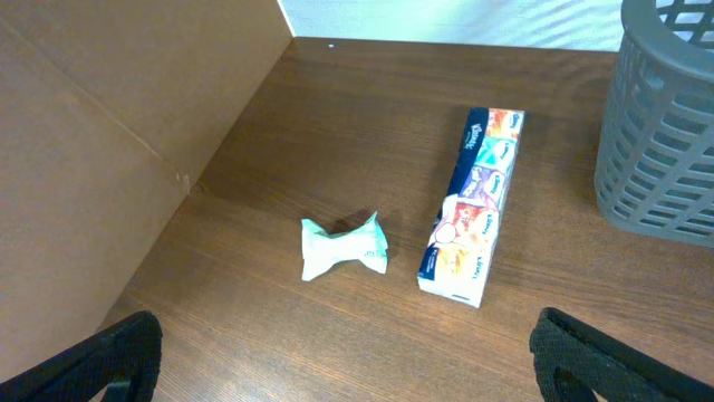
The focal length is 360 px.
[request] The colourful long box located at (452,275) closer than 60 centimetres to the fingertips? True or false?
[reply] true
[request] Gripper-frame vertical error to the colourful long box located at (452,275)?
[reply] 17.9 centimetres down
